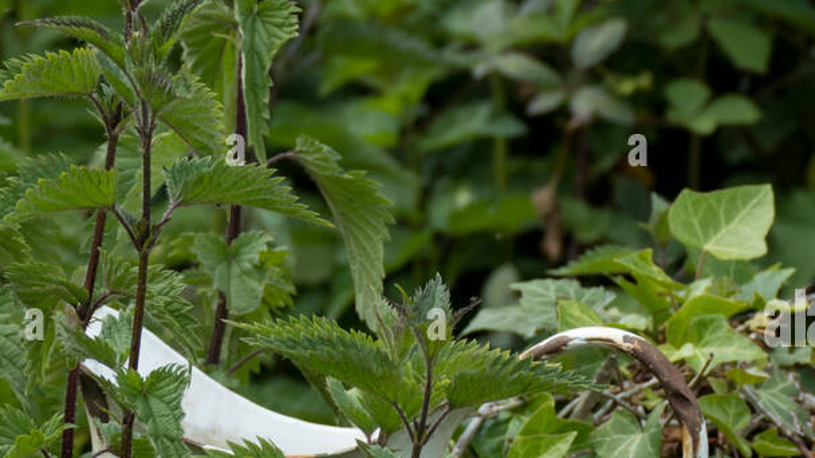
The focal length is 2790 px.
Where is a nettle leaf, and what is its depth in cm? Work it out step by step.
Location: (353, 218)
Opposite edges: (311, 137), (377, 315)
Apparent size = √((377 − 311)² + (315 − 137)²) = 190 px
Actual size ≈ 7.2 cm
Distance from the camera = focal length × actual size / apparent size = 2790 × 7.2 / 190 = 105.7 cm
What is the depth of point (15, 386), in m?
1.067
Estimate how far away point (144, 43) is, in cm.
94.8
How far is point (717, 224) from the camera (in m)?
1.322
